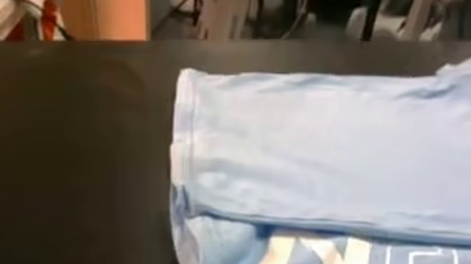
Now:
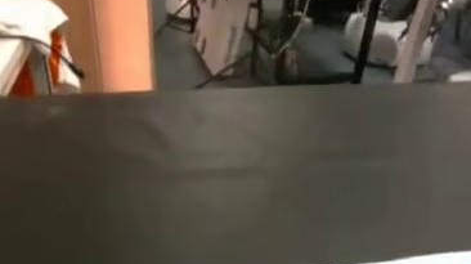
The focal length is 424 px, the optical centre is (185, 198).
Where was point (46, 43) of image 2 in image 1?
[38, 5]
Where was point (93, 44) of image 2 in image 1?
[92, 27]
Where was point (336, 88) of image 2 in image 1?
[317, 42]
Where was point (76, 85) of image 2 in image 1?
hidden
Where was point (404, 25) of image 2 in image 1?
[404, 18]
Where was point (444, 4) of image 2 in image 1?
out of view
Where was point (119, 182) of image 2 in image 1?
[89, 108]
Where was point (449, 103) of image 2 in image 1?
[428, 57]
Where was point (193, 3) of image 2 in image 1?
out of view
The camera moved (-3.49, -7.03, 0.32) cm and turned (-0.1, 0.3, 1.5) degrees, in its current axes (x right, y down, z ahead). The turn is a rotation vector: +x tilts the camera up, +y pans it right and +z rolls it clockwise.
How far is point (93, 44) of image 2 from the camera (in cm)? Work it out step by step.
Match in image 1: (92, 27)
Lens distortion: small
Without the rotation = (92, 27) rotated by (0.1, -0.3, -1.5) degrees = (85, 28)
Parallax in y = 28 - 44 = -16 px
Pixels from centre = 28 - 198 = -170 px
Depth = (focal length × move down - pixels from centre × move ahead) / parallax = (424 × (-7.03) - (-170) × 0.32) / (-16) = (-2980.72 - (-54.4)) / (-16) = -2926.32 / (-16) = 182.9 cm
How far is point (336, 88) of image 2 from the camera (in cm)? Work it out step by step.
Match in image 1: (317, 42)
Lens distortion: small
Without the rotation = (317, 42) rotated by (0.1, -0.3, -1.5) degrees = (311, 38)
Parallax in y = 38 - 88 = -50 px
Pixels from centre = 38 - 198 = -160 px
Depth = (focal length × move down - pixels from centre × move ahead) / parallax = (424 × (-7.03) - (-160) × 0.32) / (-50) = (-2980.72 - (-51.2)) / (-50) = -2929.52 / (-50) = 58.6 cm
